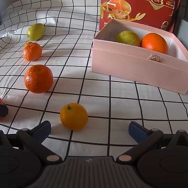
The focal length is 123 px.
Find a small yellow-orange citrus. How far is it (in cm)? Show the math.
Position in the image: (74, 116)
Opposite edges: (59, 116), (88, 116)
Size in pixels = 88 - 59 = 29 px
Actual size ≈ 3.4 cm
Depth = focal length · actual size / size in pixels = 123 · 3.4 / 29 = 14.4 cm
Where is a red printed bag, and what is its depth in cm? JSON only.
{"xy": [140, 2], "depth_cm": 25.7}
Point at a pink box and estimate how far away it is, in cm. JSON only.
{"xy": [137, 71], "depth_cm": 20.2}
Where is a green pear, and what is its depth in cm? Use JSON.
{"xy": [128, 38], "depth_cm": 23.9}
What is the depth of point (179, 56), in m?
0.232
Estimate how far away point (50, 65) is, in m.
0.257
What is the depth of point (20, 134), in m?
0.073
